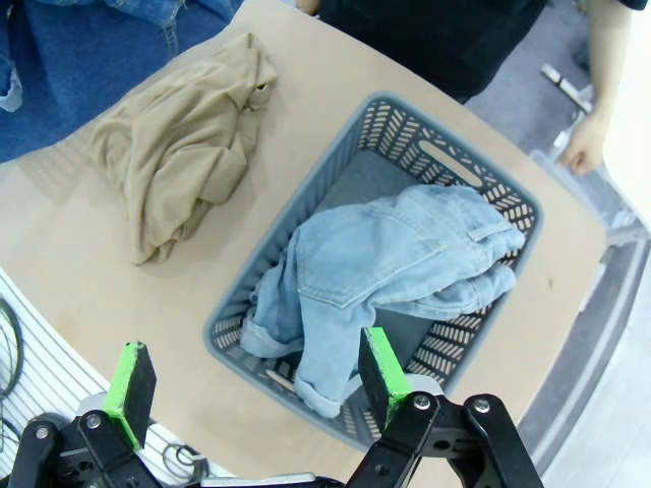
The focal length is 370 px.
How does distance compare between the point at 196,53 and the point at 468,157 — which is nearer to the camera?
the point at 468,157

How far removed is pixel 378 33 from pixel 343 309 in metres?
0.478

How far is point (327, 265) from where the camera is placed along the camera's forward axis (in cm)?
33.0

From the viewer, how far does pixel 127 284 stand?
430mm

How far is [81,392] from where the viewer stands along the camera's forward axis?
0.540m

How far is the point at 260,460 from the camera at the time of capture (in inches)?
16.36

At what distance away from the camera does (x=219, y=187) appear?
41.9cm

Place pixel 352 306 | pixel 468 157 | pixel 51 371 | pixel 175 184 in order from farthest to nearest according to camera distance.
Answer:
pixel 51 371 > pixel 175 184 > pixel 468 157 > pixel 352 306

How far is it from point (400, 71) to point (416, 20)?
9.5cm

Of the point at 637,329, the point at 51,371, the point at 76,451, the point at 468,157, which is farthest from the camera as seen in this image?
the point at 637,329

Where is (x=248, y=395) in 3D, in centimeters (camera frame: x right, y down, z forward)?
(-9.4, 17.8, 42.4)

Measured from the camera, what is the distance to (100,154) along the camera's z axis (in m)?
0.418

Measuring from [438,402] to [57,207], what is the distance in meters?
0.551

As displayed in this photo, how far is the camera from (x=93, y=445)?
7.2cm

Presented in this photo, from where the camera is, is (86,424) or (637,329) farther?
(637,329)

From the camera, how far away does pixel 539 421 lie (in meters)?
1.310

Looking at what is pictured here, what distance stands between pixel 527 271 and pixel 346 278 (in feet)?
0.984

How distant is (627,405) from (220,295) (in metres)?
1.588

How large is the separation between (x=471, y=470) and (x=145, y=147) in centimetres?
41.5

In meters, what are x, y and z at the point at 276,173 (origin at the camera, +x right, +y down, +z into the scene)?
(-0.062, -0.098, 0.453)

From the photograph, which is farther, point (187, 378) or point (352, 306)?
point (187, 378)

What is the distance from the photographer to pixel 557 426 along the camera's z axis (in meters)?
1.291

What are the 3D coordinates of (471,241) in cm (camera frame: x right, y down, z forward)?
(13.2, -0.9, 31.6)
